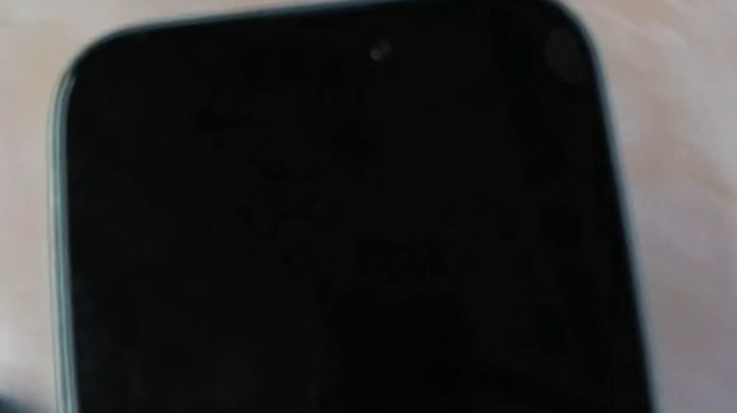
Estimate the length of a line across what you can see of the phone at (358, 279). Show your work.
Actual span: about 7.0 cm
Endpoints: (58, 293), (630, 268)
Span in the image = sqrt((630 - 58)^2 + (293 - 268)^2) = 573 px
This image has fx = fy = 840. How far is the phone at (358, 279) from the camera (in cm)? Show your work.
Distance from the camera = focal length * actual span / span in the image = 840 * 7.0 / 573 = 10.3 cm
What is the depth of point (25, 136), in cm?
19.0
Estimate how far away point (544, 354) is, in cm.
9.6
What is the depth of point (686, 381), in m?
0.191
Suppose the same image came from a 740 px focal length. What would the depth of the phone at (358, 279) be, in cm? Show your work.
Distance from the camera = focal length * actual span / span in the image = 740 * 7.0 / 573 = 9.0 cm
